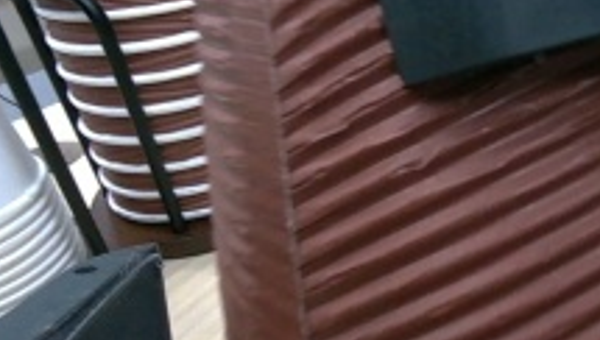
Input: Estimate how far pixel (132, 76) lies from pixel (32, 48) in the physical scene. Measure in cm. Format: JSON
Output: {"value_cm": 147.2}
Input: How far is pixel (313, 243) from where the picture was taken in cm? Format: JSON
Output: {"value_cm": 6.2}
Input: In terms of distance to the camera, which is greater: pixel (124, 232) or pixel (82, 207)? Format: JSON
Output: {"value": "pixel (124, 232)"}
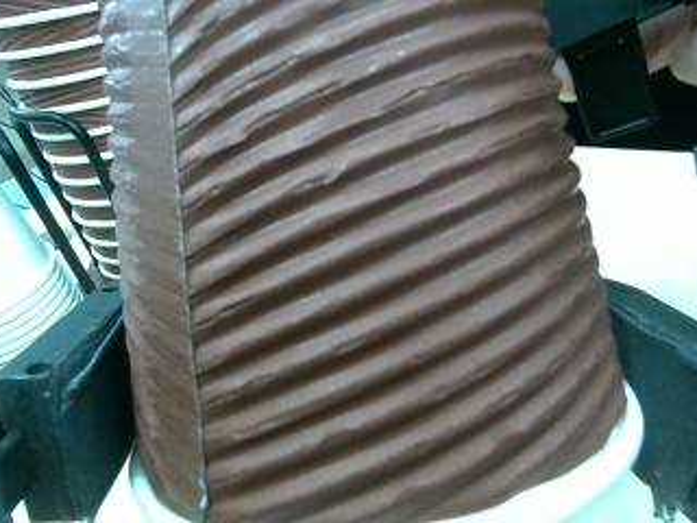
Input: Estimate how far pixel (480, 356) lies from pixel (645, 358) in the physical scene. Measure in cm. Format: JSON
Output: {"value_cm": 3.4}
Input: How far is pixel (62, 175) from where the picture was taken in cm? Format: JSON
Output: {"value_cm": 26.4}
